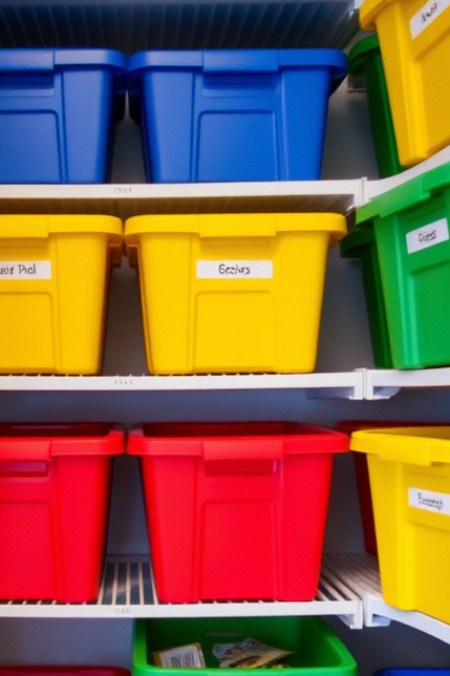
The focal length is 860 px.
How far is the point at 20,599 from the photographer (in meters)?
1.56

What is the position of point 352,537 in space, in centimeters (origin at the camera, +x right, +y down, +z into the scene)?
(30, 47, 200)

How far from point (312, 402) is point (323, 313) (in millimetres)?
204

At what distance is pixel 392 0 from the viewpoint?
5.16ft

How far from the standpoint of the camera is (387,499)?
1.50 meters

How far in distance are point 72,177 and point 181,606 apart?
0.82m

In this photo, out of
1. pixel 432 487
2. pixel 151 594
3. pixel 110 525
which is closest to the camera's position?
pixel 432 487

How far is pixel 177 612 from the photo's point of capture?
4.98 feet

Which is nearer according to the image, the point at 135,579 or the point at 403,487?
the point at 403,487

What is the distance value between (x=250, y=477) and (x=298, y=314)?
31 cm

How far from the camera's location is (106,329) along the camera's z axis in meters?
1.97

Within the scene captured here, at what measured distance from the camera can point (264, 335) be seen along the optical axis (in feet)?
5.27

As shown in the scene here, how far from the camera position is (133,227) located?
1.57 meters

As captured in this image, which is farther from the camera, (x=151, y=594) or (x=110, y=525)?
(x=110, y=525)

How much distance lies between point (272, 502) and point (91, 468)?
34cm

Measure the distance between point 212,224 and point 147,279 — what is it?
0.49 feet

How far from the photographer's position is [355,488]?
1987 mm

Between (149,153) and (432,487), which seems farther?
(149,153)

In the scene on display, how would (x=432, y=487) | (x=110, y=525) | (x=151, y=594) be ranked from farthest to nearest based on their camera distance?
(x=110, y=525)
(x=151, y=594)
(x=432, y=487)

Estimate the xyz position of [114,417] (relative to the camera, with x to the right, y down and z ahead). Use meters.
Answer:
(-0.26, 0.19, 1.99)

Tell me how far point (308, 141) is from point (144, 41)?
1.52 feet

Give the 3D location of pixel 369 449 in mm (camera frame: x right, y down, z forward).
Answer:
(254, 202, 1543)

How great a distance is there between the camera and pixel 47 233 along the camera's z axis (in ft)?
5.11
